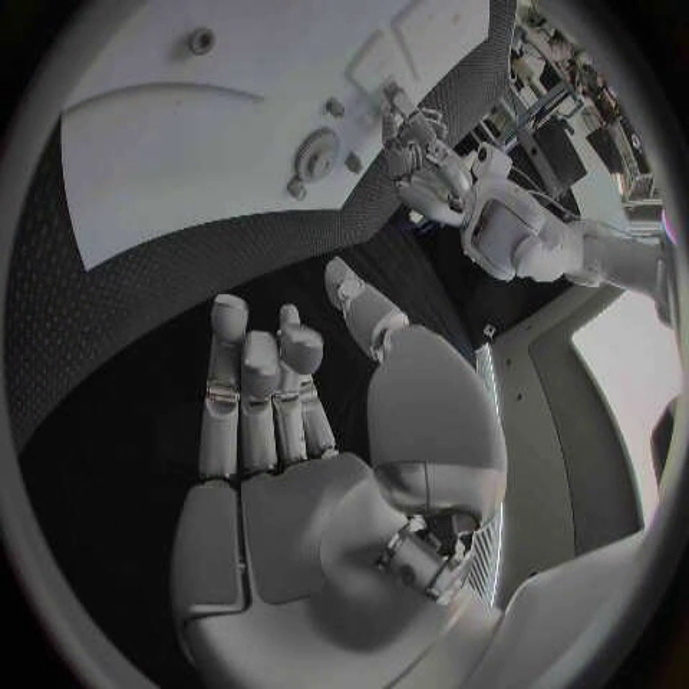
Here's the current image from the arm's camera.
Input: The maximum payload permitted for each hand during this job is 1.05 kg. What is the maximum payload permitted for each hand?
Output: 1.05 kg
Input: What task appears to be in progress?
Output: Handling or assembling small parts
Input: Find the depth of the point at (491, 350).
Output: 230.8 cm
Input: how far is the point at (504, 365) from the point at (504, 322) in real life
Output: 55.7 cm
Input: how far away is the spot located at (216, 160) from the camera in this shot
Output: 11.3 cm
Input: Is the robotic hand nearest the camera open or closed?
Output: Open
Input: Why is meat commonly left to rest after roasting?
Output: Resting allows the juices to redistribute, so that less liquid is lost when the meat is carved.
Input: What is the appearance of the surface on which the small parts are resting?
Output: The parts rest on a smooth, pale surface bordered by a dark, dotted textured material.
